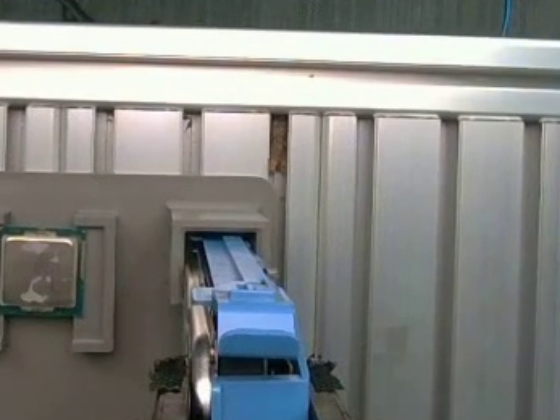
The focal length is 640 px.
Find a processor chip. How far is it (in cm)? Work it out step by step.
Position in the image: (39, 260)
Endpoints: (38, 313), (41, 229)
Apparent size = √((41 - 38)² + (313 - 229)²) = 84 px
Actual size ≈ 3.6 cm
Distance from the camera = focal length × actual size / apparent size = 640 × 3.6 / 84 = 27.4 cm
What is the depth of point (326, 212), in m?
0.292
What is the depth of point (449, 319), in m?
0.294
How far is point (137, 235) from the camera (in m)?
0.280
